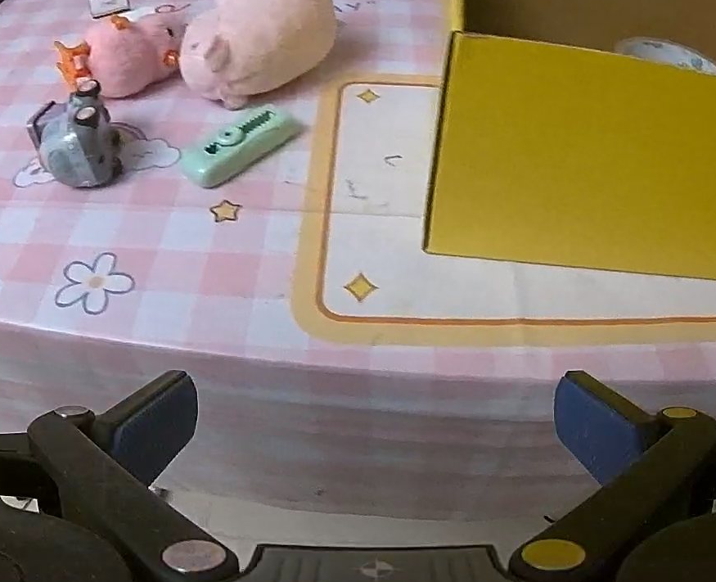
Say the depth of the large pig plush at (x=264, y=29). Answer in a sentence.
Answer: The large pig plush at (x=264, y=29) sits about 33.5 centimeters away.
The mat at (x=395, y=295) is less than 10 centimeters from camera, true?
Answer: no
What's the depth of the grey toy at (x=80, y=148) in this frame? Tell me briefly.
Answer: Roughly 29.5 centimeters from the viewpoint.
